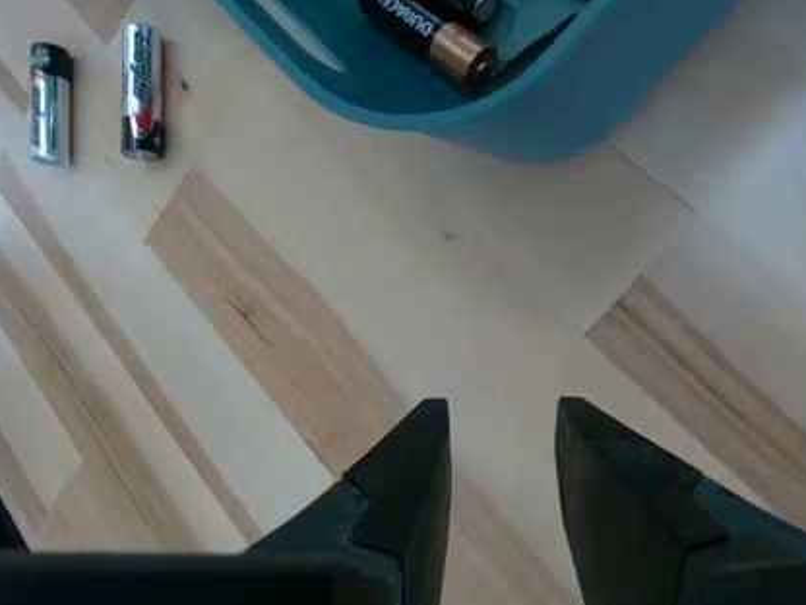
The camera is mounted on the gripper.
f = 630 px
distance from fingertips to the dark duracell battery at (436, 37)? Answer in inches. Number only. 4.8
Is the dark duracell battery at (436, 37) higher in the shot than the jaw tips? yes
